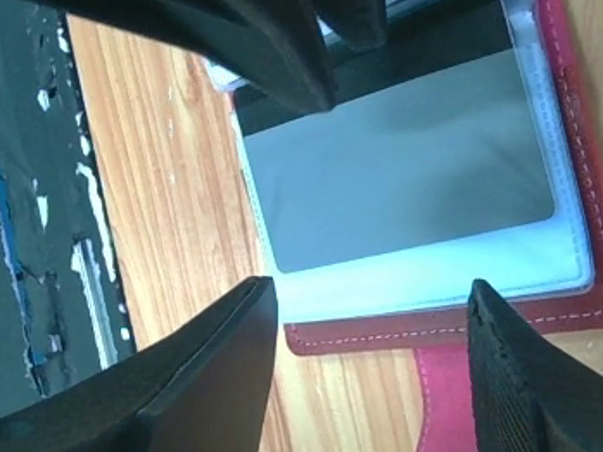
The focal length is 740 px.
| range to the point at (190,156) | 0.244 meters |
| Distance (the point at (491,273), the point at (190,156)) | 0.115 meters |
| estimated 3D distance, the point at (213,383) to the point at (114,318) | 0.199 meters |
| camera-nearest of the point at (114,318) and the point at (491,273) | The point at (491,273) |
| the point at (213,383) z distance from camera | 0.099 meters |
